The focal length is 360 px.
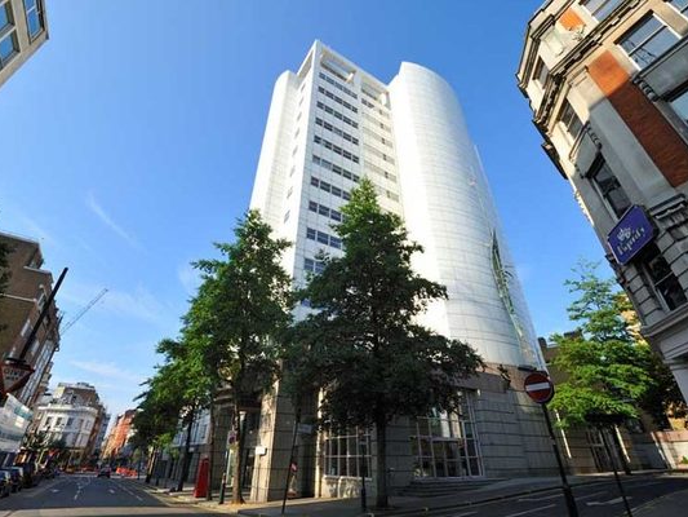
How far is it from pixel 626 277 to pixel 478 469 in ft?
63.7

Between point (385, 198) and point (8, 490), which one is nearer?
point (8, 490)

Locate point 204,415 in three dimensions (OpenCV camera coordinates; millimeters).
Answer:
(-16993, 19051, 43989)

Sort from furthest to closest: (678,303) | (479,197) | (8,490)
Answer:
(479,197)
(8,490)
(678,303)

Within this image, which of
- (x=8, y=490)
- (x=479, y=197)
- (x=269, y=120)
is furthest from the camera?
(x=269, y=120)

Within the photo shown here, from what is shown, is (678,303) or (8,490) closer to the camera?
(678,303)

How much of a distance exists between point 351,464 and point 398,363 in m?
11.9

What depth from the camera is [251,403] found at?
25563mm

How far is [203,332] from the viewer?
21.7 m

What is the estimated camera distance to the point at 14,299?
130 ft

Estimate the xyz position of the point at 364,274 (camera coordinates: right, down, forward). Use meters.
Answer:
(1.02, 0.81, 18.25)

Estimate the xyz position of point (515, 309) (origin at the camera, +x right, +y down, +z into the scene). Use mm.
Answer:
(18725, 5561, 39649)

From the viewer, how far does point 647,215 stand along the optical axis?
10446mm

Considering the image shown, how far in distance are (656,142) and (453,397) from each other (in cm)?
1264

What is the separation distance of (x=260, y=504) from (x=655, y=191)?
2321 cm

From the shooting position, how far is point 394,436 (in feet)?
74.1

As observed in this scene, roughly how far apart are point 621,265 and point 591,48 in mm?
7933

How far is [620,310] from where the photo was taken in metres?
28.4

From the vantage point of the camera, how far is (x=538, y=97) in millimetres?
16930

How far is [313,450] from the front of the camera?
26.3m

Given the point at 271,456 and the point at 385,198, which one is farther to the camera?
the point at 385,198

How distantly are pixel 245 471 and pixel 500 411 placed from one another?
21.4 meters

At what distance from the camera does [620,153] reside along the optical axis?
11273 mm
